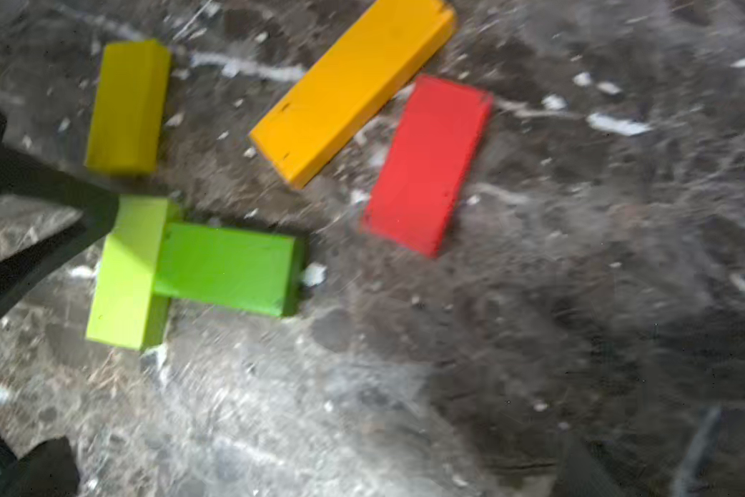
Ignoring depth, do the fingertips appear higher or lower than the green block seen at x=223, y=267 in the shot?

Lower

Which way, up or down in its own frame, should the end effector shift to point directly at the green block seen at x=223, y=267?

down

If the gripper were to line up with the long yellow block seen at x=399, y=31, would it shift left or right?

right

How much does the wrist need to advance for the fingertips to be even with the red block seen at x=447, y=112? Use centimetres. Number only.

11.1

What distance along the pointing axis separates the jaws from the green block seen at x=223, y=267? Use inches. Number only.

3.9

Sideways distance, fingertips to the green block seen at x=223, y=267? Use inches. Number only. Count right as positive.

-1.4

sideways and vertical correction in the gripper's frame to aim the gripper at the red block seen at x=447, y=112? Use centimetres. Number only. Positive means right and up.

(5.0, 3.1)

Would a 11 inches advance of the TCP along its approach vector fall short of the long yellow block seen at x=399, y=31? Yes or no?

No

